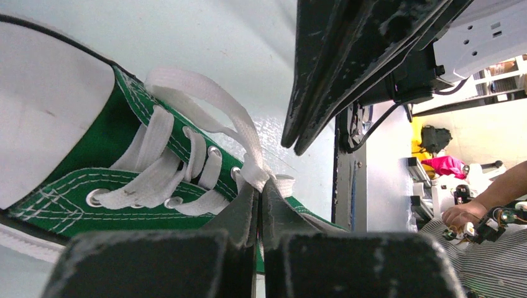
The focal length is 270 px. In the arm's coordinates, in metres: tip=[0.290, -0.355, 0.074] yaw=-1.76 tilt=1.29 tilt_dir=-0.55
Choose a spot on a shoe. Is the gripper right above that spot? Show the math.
Shoe: at (114, 164)
Spot straight below the gripper: (186, 188)
Offset right in the picture ≈ -0.067 m
Offset up in the picture ≈ 0.003 m
Picture right, in the arm's axes = (cos(yaw), sin(yaw)) = (cos(-1.76), sin(-1.76)) = (-0.188, -0.982)
Picture up, in the arm's axes = (-sin(yaw), cos(yaw)) = (0.982, -0.188)
Move = offset right × picture right + offset up × picture up = -0.067 × (-0.188, -0.982) + 0.003 × (0.982, -0.188) = (0.016, 0.065) m
Target = tip + move = (0.290, -0.355) + (0.016, 0.065) = (0.306, -0.290) m
Length of the move = √(0.016² + 0.065²) = 0.067 m
Lined up (within 0.02 m)? 0.067 ≥ 0.02, so no
